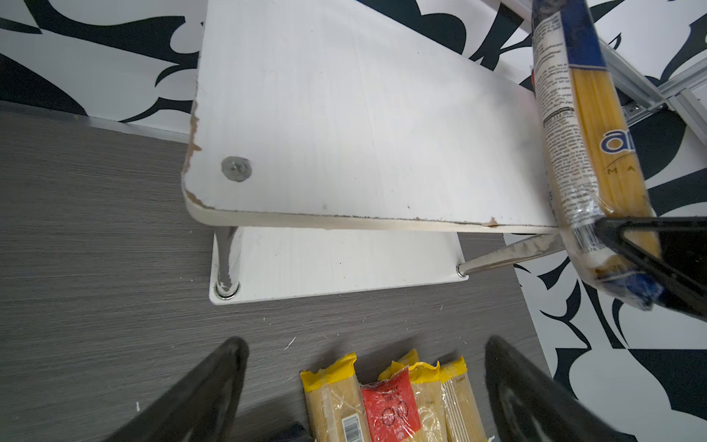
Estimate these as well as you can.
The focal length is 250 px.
From the camera's view, the hand is located, with respect to the yellow spaghetti bag near 332,390, on the right.
To line up with the white label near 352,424, the gripper should sidestep left.
Direction to move the gripper sideways, toward the red pack: right.
The vertical direction in the image that takes the gripper toward the yellow spaghetti bag near 332,390 is down.
